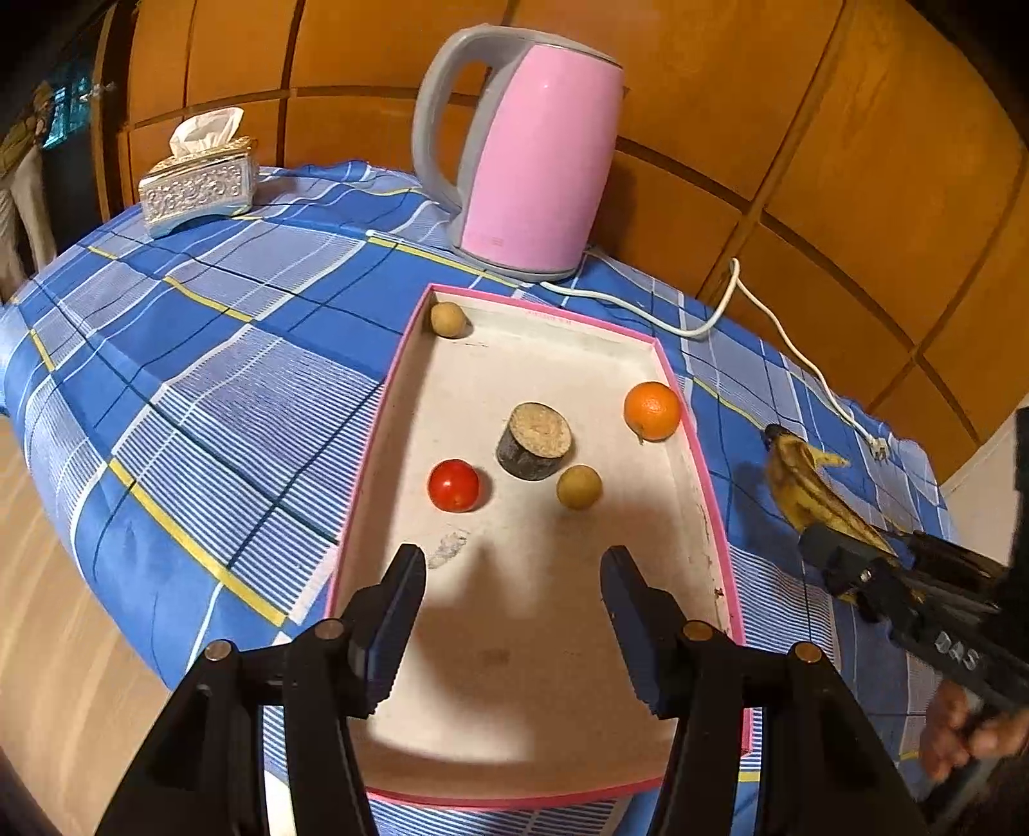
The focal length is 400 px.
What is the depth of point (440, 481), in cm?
18.2
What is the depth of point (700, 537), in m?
0.209
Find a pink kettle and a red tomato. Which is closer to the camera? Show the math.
Pink kettle: at (534, 155), depth ≈ 26.3 cm
Red tomato: at (454, 486), depth ≈ 18.2 cm
Depths: 18.2 < 26.3
Closer to the camera: red tomato
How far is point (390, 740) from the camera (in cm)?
12.3
